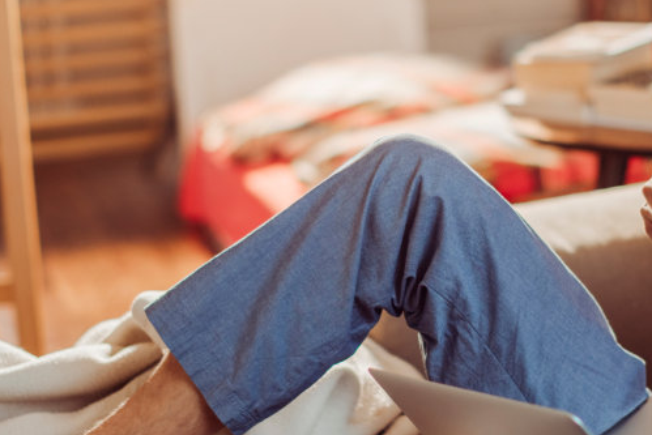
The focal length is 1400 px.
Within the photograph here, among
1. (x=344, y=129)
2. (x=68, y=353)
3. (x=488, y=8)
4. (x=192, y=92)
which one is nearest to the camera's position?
(x=68, y=353)

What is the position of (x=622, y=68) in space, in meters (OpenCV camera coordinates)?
(0.53, -0.26, 2.45)

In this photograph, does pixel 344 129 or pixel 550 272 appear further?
pixel 344 129

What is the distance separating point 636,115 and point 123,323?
3.35ft

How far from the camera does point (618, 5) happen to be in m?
4.70

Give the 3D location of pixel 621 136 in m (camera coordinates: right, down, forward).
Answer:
(0.50, -0.14, 2.35)

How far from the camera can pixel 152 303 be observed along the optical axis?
5.11 ft

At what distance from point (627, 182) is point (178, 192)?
1867mm

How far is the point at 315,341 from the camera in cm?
152

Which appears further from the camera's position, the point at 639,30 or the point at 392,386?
the point at 639,30

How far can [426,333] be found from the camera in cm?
154

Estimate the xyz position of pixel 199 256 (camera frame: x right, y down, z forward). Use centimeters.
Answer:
(-33, 10, 366)

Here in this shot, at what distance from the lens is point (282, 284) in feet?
4.93

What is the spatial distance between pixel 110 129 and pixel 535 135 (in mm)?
2721

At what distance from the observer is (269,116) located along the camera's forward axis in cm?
357

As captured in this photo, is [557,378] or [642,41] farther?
[642,41]

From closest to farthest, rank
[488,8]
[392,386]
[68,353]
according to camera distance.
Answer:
[392,386] < [68,353] < [488,8]

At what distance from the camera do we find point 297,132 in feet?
11.4

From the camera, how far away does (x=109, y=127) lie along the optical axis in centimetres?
496

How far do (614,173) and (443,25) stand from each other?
2.66 metres

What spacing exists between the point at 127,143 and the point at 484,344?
136 inches

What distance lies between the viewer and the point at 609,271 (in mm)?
1859

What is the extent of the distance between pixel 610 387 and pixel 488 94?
224 centimetres
